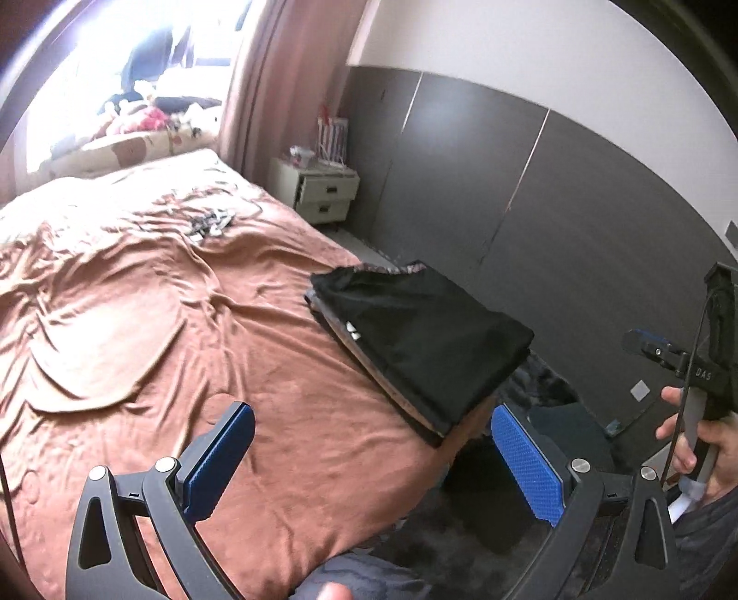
Query: Along the viewing direction, how far away is the bed at (185, 323)? Measure in millimeters. No need to be exact.
Result: 431 mm
Query: Please identify which of the spot at pixel (271, 130) and the spot at pixel (570, 521) is nearest the camera.
Result: the spot at pixel (570, 521)
Query: Please identify which of the spot at pixel (499, 518) and the spot at pixel (271, 506) is nearest the camera.
Result: the spot at pixel (271, 506)
Query: Is the camera closer to the spot at pixel (359, 140) than to the spot at pixel (316, 236)?
Result: no
Query: depth of the spot at pixel (343, 398)
Measure in millimeters. No need to be exact.
Result: 416 mm
Query: If I drew a straight line from the spot at pixel (271, 130) to the bed at (185, 323), how long would it be? Measure in millimeters. No need to be exact.
Result: 1445 mm
